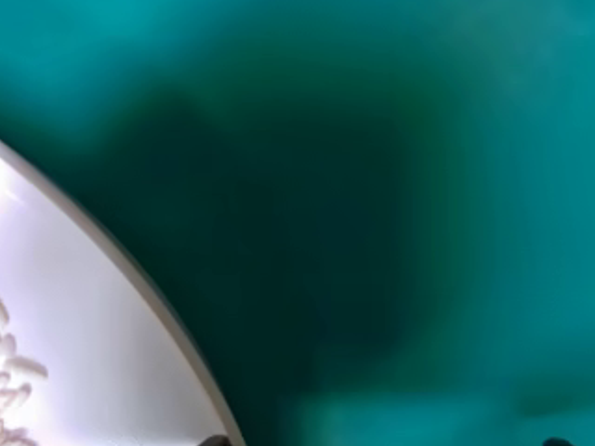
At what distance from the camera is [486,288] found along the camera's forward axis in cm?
10.5

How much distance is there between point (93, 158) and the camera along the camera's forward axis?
4.37 inches

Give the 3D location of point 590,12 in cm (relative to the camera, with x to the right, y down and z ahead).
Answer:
(4.9, -3.5, 9.6)

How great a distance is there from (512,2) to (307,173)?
1.76 inches

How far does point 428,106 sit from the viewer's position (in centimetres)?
10.2

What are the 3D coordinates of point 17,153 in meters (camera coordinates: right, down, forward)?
(-0.048, -0.012, 0.113)

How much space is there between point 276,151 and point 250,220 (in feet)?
0.04

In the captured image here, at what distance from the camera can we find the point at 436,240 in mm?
105

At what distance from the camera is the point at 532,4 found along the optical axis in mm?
97

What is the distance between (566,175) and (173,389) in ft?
0.26

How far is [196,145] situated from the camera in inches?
4.26

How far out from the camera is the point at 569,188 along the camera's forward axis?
10.0cm

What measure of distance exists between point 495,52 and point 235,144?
4.7 centimetres

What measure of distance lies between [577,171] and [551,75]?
0.02 m

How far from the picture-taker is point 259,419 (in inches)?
4.49

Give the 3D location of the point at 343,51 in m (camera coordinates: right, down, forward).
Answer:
(0.008, -0.029, 0.102)

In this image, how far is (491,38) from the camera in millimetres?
99

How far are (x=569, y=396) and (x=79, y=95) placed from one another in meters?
0.10
